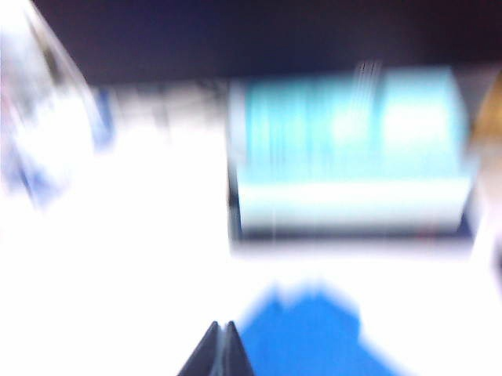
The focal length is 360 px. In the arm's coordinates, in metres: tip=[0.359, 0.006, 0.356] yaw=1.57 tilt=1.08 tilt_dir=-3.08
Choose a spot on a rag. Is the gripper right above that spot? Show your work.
Rag: pixel (314, 338)
Spot straight below the gripper: below the image
Offset right in the image ≈ 0.035 m
Offset up in the image ≈ 0.038 m
Image right, in the arm's axes = (cos(yaw), sin(yaw)) = (cos(1.57), sin(1.57)) = (0.001, 1.000)
Image up, in the arm's axes = (-sin(yaw), cos(yaw)) = (-1.000, 0.001)
Move = offset right × image right + offset up × image up = 0.035 × (0.001, 1.000) + 0.038 × (-1.000, 0.001) = (-0.038, 0.035) m
New position = tip + move = (0.359, 0.006) + (-0.038, 0.035) = (0.321, 0.041) m
Distance to move = √((-0.038)² + 0.035²) = 0.052 m
Lined up (within 0.02 m)? 0.052 ≥ 0.02, so no
